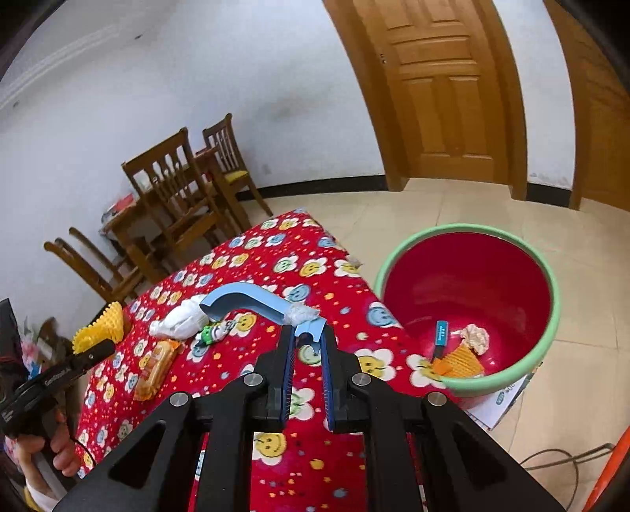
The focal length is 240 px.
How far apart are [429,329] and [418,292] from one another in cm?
9.6

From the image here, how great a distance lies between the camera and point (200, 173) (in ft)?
3.89

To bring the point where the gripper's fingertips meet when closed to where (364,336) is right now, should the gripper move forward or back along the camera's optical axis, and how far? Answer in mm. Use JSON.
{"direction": "forward", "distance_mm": 83}

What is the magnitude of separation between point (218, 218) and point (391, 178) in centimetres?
115.9

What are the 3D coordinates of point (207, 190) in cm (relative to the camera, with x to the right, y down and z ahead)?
(-58.4, -45.8, 126.2)

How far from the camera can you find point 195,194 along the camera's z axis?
125.6 centimetres

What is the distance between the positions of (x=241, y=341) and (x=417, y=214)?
4.298ft

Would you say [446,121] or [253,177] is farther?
[253,177]

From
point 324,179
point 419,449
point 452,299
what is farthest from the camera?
point 324,179

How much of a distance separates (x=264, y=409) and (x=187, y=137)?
1368mm

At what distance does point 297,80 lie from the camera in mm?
1299

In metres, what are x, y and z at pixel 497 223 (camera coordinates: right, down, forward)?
(0.983, -0.241, 0.982)

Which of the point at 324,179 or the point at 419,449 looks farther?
the point at 324,179

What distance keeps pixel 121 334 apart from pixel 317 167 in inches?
72.71

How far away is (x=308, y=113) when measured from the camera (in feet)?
4.83

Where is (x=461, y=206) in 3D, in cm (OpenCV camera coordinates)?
(89.2, -37.4, 119.8)

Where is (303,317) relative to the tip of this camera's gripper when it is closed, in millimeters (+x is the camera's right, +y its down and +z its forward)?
(-4, -14, -12)

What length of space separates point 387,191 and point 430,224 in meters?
0.54

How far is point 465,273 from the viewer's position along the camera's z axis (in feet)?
1.12

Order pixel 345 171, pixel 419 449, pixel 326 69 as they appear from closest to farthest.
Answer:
pixel 419 449 → pixel 326 69 → pixel 345 171

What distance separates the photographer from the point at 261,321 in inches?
10.80

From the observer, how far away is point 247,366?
229 mm

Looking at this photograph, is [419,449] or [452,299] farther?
[452,299]

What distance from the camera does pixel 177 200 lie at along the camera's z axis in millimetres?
1123

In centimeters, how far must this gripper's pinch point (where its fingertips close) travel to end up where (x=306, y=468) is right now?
11.1

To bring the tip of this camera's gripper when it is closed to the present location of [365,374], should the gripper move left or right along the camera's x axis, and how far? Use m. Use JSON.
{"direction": "right", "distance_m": 0.018}

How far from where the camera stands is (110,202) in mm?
1685
